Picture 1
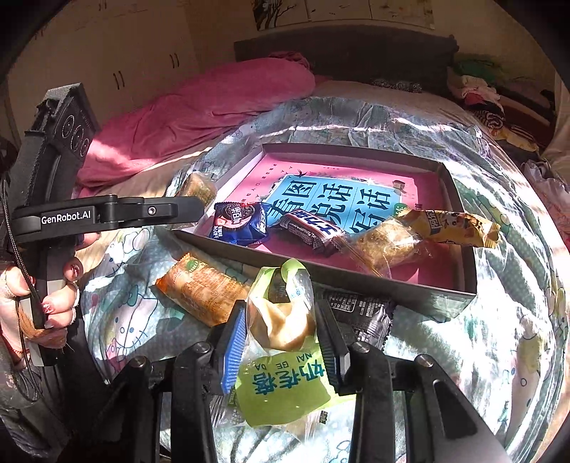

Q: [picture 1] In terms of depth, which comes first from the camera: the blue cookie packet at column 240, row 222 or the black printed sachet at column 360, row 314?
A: black printed sachet
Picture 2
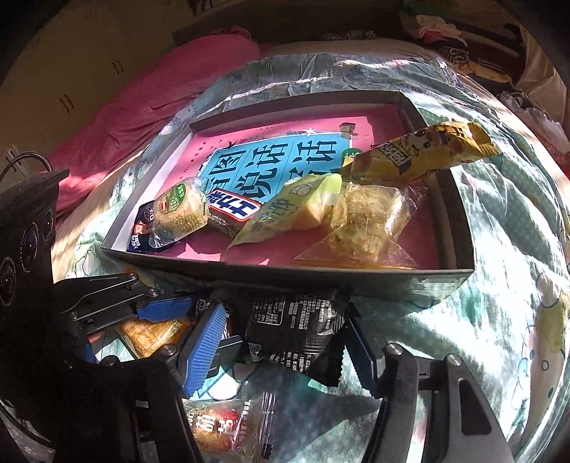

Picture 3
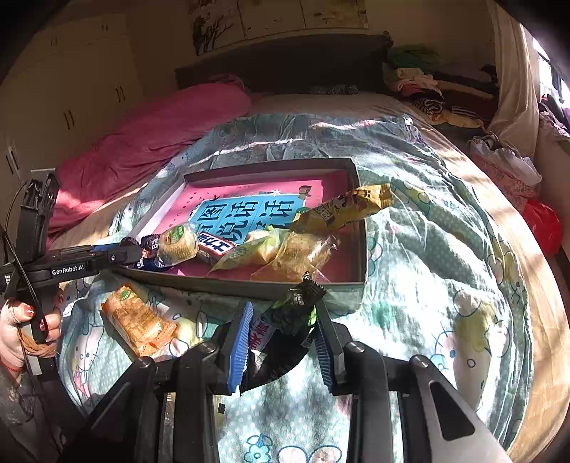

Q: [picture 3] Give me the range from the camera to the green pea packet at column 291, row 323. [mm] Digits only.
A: 108
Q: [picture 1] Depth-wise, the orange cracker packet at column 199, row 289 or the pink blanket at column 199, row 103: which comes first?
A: orange cracker packet
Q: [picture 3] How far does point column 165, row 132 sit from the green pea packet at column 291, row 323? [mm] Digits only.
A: 813
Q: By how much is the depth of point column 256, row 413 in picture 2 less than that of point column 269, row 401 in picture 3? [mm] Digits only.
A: 37
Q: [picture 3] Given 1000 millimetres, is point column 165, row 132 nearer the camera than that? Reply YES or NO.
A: YES
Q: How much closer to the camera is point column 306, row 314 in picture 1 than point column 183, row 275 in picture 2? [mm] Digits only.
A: 43
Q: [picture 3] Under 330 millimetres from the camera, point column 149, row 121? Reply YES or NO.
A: NO
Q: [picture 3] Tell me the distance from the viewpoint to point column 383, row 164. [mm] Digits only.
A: 350
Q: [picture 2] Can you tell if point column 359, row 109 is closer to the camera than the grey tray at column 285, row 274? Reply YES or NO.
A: NO
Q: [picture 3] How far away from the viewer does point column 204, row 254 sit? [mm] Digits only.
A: 215
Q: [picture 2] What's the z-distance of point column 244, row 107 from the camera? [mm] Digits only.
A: 248
